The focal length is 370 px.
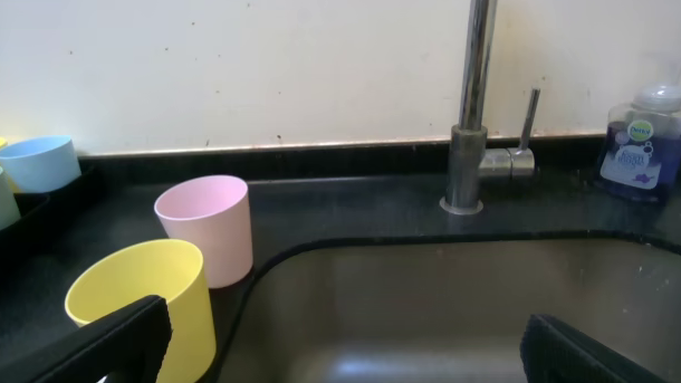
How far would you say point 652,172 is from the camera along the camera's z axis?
1.295ft

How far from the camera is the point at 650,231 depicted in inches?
14.19

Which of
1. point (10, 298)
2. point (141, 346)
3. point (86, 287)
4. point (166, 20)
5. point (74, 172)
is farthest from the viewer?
point (74, 172)

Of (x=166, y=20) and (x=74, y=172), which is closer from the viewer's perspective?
(x=166, y=20)

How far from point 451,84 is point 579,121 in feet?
0.589

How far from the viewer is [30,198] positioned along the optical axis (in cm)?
43.2

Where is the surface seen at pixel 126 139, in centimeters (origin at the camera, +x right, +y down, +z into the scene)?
(-29.1, -7.1, 50.0)

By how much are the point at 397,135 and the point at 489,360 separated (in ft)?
0.978

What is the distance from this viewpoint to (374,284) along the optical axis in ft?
1.330

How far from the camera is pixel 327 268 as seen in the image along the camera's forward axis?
394mm

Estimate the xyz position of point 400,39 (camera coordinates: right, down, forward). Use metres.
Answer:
(0.070, -0.179, 0.431)

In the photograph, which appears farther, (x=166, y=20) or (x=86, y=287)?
(x=166, y=20)

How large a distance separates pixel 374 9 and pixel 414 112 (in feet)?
0.429

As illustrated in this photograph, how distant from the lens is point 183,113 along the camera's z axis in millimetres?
480

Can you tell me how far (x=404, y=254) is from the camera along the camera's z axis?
1.269 feet

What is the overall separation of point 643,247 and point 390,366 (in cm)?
29.9

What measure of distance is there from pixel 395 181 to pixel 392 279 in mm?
138

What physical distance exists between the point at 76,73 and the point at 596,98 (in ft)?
2.153

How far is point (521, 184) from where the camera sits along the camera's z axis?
455mm

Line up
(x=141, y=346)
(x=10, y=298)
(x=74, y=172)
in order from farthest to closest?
(x=74, y=172), (x=10, y=298), (x=141, y=346)

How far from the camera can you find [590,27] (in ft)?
1.378

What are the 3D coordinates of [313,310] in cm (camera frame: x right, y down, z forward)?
(-3.1, 13.4, 40.7)
